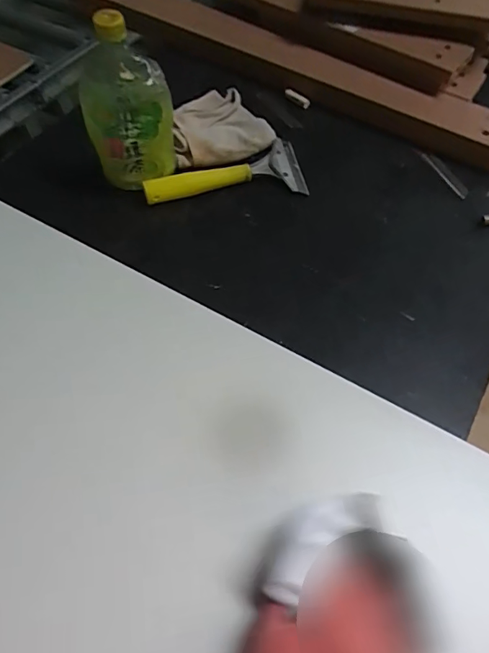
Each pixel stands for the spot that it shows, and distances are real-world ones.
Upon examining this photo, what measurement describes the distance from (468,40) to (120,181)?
0.577m

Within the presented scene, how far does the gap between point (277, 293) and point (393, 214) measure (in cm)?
21.2

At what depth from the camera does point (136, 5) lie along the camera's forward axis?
32.31 inches

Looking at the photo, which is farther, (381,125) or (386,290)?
(381,125)

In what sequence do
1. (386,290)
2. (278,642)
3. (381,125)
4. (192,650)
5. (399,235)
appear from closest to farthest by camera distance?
(278,642)
(192,650)
(386,290)
(399,235)
(381,125)

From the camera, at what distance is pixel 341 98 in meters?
0.687

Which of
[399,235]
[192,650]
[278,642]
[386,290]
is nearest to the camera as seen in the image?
[278,642]

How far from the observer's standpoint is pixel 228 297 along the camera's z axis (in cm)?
51.9

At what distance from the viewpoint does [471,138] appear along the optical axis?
643 mm

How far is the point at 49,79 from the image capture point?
1.605 metres

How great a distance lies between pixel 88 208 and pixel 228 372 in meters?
0.295

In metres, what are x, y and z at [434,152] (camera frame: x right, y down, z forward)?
(0.271, -0.246, 0.650)

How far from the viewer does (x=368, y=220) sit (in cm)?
59.1

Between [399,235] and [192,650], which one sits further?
[399,235]

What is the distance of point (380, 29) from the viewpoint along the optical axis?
2.285 ft

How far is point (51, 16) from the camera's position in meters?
1.779

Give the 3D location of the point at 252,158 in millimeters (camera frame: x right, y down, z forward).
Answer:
(11, -230, 640)

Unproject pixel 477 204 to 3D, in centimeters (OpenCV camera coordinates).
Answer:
(31.2, -16.2, 60.7)

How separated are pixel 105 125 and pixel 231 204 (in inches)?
6.64

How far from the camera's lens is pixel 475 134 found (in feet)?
2.114

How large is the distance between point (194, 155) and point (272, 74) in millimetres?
202

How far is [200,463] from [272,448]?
8.1 centimetres

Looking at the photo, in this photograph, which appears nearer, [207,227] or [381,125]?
[207,227]
